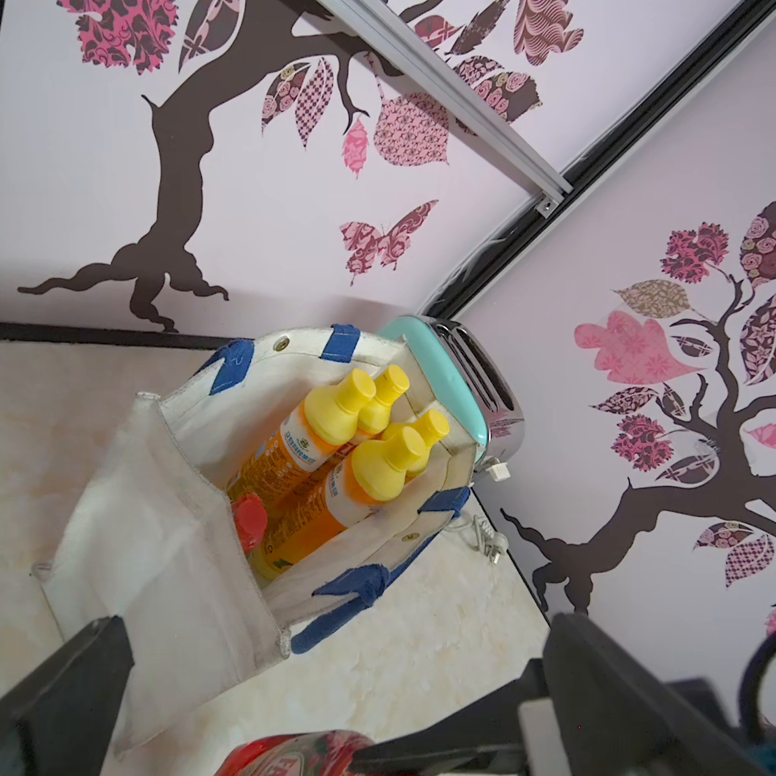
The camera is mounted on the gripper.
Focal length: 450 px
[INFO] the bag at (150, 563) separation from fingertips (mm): 224
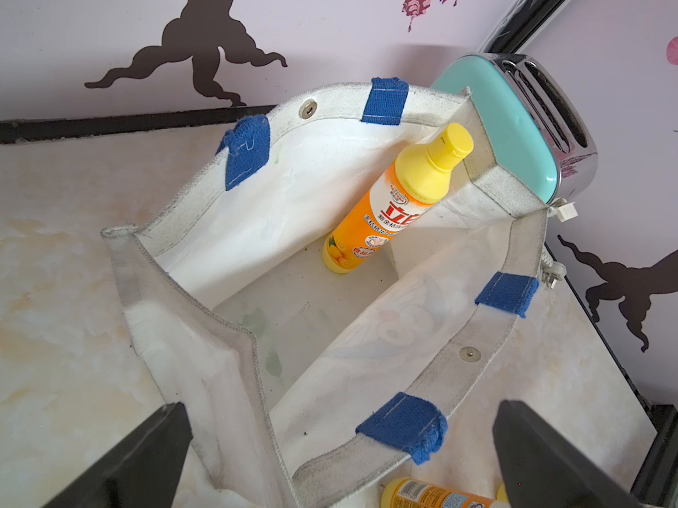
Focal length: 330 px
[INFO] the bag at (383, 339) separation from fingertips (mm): 168
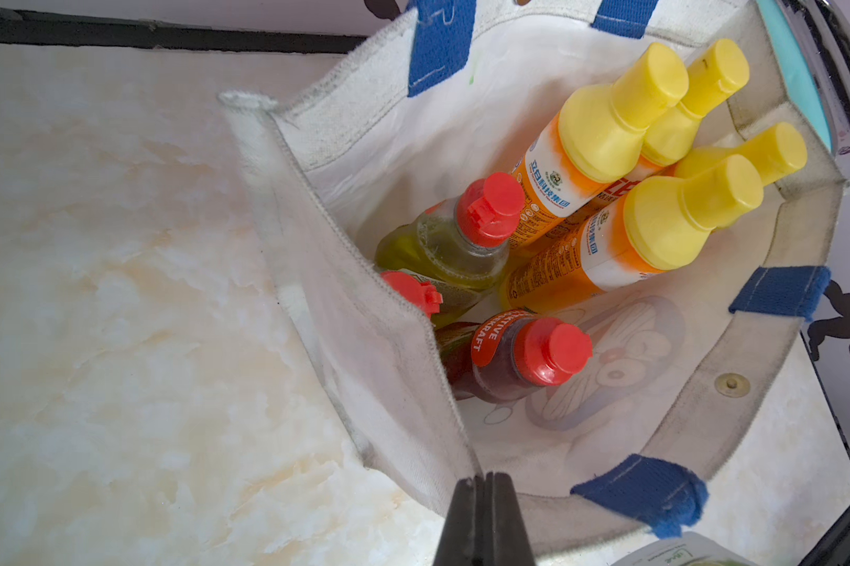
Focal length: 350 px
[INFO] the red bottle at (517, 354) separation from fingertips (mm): 81
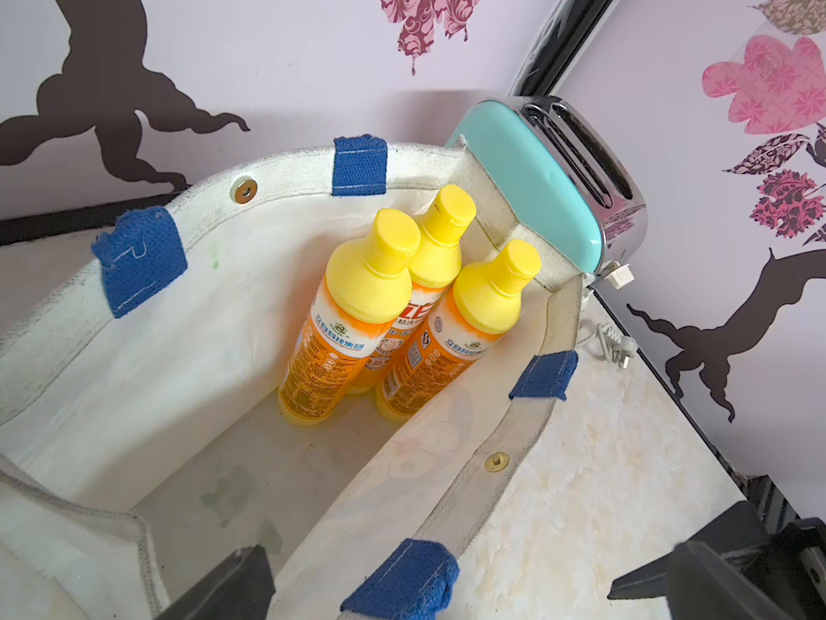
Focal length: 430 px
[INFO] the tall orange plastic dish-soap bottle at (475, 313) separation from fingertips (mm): 218
